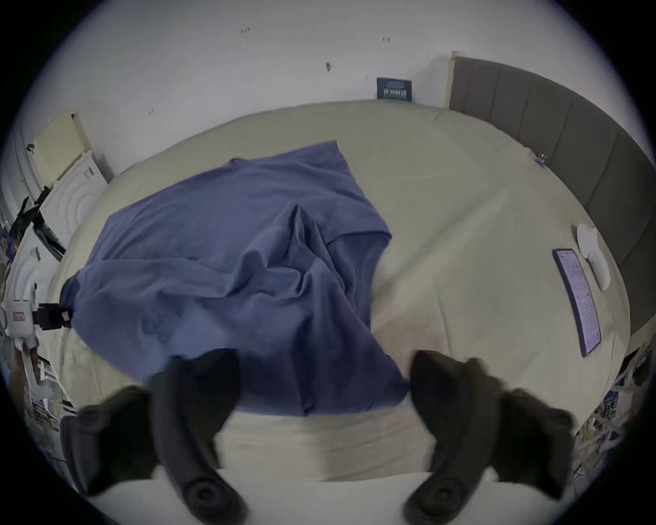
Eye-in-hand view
<question>Find the distance between point (465, 126) and the camera. Report lengths in m.</question>
<answer>0.390</answer>
<question>Range to point (385, 99) (m)?</question>
<answer>0.681</answer>
<question>Let me know the depth of point (183, 257). Report lengths in m.</question>
<answer>0.238</answer>
